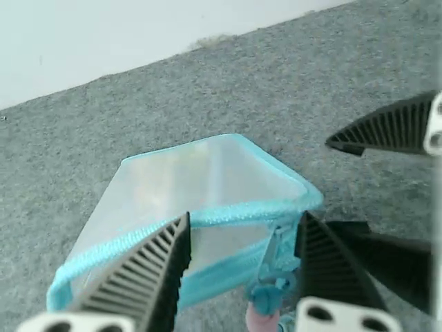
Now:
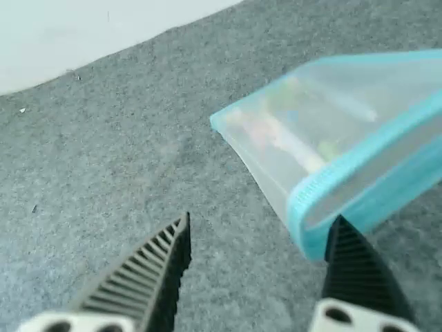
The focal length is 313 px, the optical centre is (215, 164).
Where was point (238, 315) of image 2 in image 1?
out of view
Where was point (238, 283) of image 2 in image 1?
hidden
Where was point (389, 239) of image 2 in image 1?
hidden
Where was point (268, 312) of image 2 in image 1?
out of view
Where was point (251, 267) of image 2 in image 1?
hidden
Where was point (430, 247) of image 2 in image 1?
hidden
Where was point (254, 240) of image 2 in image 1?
hidden
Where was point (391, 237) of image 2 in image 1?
hidden
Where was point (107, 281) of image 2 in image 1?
on the gripper
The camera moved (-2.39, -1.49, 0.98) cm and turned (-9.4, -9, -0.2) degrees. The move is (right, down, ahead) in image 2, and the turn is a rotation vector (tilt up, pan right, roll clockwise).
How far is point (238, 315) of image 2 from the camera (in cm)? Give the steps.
Match in image 1: out of view, so can't triangulate
Depth ≈ 21.8 cm
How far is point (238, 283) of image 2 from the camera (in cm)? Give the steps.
Match in image 1: hidden, so can't triangulate
Depth ≈ 22.5 cm
